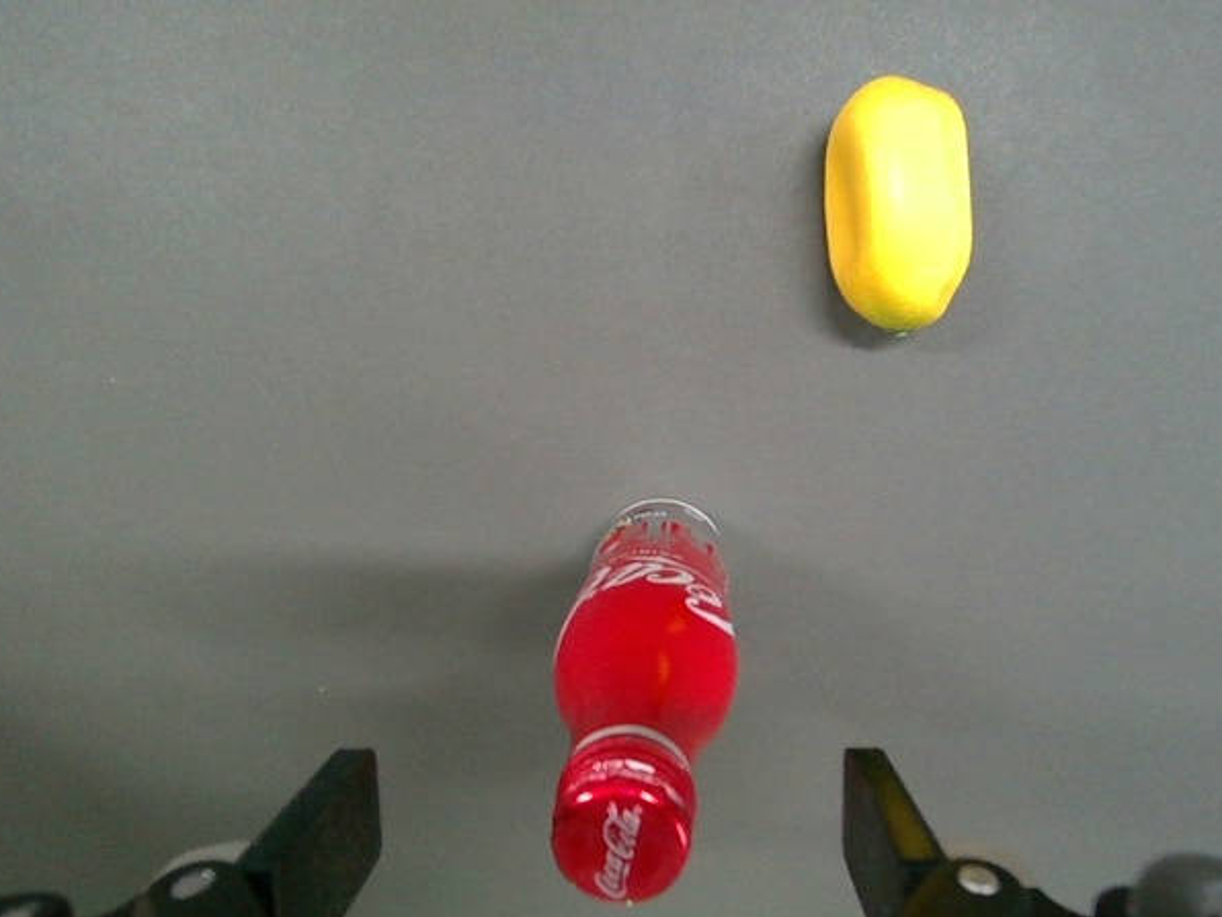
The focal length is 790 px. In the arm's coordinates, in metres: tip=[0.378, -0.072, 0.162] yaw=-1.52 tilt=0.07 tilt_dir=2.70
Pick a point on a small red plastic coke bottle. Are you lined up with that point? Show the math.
Small red plastic coke bottle: at (648, 647)
Where the gripper would land: (602, 764)
Gap right in the picture ≈ 0.007 m
Gap up in the picture ≈ 0.009 m
Picture right, in the arm's axes = (cos(yaw), sin(yaw)) = (cos(-1.52), sin(-1.52)) = (0.051, -0.999)
Picture up, in the arm's axes = (-sin(yaw), cos(yaw)) = (0.999, 0.051)
Move = gap right × picture right + gap up × picture up = 0.007 × (0.051, -0.999) + 0.009 × (0.999, 0.051) = (0.009, -0.007) m
New position = tip + move = (0.378, -0.072) + (0.009, -0.007) = (0.387, -0.079) m
Length of the move = √(0.009² + (-0.007)²) = 0.011 m
Lined up (within 0.02 m)? 0.011 < 0.02, so yes
